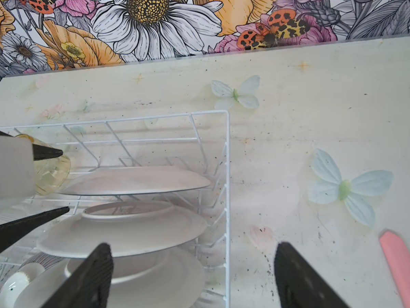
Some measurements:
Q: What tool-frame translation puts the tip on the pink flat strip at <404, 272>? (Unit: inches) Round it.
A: 10 in right; 7 in down; 4 in forward
